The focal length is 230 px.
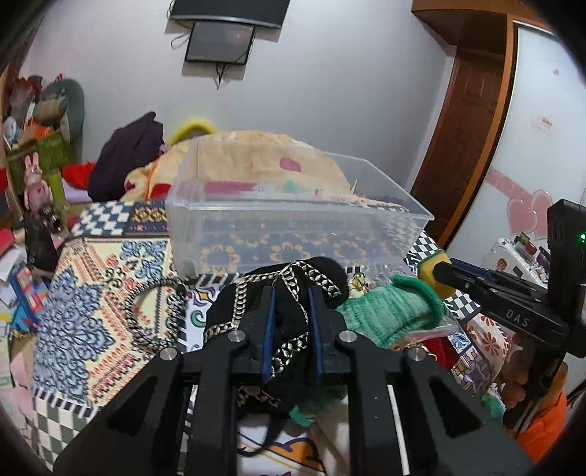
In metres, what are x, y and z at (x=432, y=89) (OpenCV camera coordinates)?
(1.406, -1.487, 1.584)

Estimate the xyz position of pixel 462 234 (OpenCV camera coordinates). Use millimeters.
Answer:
(1073, -11, 1143)

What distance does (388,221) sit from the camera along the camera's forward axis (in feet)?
0.647

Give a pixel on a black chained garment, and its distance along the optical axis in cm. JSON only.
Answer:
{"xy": [262, 283], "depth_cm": 12.3}

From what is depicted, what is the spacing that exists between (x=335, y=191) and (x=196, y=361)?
0.319m

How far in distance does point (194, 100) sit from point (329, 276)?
5.037 ft

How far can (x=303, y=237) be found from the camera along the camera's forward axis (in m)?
0.182

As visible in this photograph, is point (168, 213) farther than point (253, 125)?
No

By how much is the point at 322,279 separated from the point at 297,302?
2.8 centimetres

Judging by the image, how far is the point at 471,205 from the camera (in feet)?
3.487

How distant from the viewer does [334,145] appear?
172.7 centimetres

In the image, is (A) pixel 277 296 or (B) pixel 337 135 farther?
(B) pixel 337 135

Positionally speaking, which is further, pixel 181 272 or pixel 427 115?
pixel 427 115

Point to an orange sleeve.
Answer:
(542, 425)

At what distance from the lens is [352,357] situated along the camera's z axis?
67 mm

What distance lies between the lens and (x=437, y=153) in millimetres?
1834

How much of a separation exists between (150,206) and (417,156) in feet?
8.237

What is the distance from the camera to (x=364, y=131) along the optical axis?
1709mm

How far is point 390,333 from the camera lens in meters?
0.107
